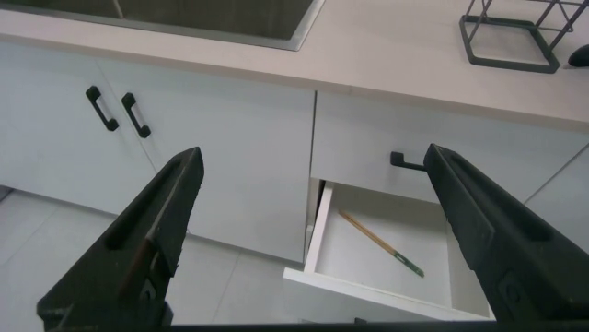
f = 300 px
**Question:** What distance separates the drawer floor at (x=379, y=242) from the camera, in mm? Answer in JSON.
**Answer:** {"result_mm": 693}

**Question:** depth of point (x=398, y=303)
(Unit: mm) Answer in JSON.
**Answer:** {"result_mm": 448}

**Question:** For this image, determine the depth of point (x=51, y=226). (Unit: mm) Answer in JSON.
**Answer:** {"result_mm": 1051}

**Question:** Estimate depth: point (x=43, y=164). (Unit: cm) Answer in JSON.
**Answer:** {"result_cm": 89}

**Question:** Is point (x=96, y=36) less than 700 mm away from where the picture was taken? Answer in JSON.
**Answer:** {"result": true}

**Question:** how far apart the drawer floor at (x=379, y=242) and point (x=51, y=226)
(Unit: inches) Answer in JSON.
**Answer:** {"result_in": 43}

